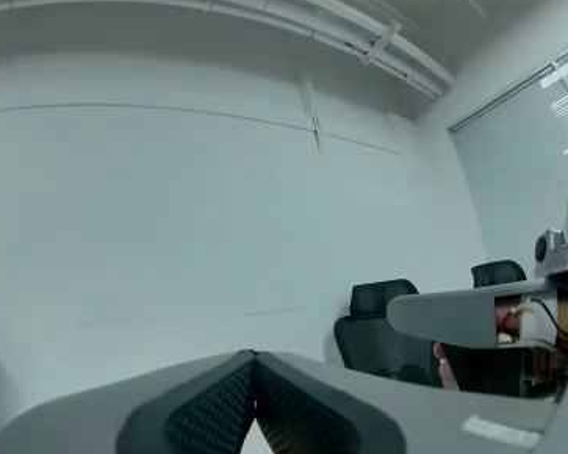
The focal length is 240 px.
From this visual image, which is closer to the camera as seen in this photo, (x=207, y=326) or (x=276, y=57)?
(x=207, y=326)

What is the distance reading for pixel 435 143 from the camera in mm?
2156

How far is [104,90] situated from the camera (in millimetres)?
1017

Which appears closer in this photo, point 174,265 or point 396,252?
point 174,265

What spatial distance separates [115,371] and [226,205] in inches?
35.12

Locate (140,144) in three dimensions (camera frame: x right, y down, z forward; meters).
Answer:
(-0.716, -0.426, 1.029)

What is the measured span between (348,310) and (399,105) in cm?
228.3

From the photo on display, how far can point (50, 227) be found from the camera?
736mm

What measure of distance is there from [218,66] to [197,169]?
2.875 ft

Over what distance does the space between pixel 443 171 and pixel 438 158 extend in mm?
137

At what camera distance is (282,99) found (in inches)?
61.20

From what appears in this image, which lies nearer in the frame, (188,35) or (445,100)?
(188,35)

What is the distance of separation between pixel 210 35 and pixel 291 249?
69.00 inches

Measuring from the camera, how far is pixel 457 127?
1992mm

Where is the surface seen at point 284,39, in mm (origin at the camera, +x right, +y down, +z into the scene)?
(39, -1722, 1868)

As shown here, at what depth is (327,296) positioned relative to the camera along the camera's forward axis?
3.999 ft

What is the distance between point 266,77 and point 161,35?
848 mm

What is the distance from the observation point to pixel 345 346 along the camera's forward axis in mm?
1042

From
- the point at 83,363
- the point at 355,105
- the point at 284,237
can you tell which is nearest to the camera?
the point at 83,363

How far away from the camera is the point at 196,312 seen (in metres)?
0.919

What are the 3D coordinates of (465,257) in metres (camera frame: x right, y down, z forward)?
(1.660, 0.260, 1.900)

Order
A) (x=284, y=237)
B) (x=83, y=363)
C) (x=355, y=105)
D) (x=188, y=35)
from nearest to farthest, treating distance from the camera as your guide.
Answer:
1. (x=83, y=363)
2. (x=284, y=237)
3. (x=188, y=35)
4. (x=355, y=105)

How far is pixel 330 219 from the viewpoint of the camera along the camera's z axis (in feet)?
4.549
